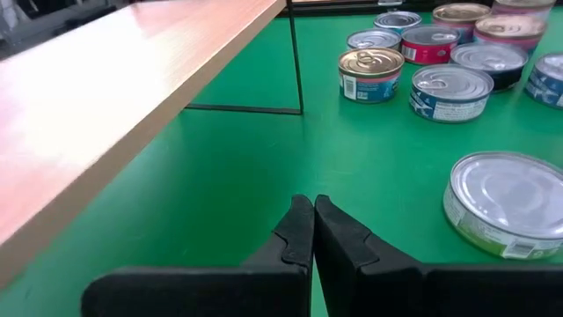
Operator: How far forward of the tool tip is the blue-labelled tin seen at (544, 86), along the tool axis?
A: 43.7cm
B: 27.0cm
Robot: B: 27.0cm
Operator: image from the wrist: is it up or down to get on the blue-labelled tin seen at (544, 86)
A: down
B: up
Robot: B: up
Operator: distance left right from fingers to the blue-labelled tin seen at (544, 86)?
A: 31.6cm right
B: 31.6cm left
Robot: A: 31.6cm right
Operator: What is the depth gap between the gripper fingertips and the silver-lidded tin seen at (503, 196), along the approach direction only?
A: 10.0cm
B: 20.9cm
Robot: A: 10.0cm
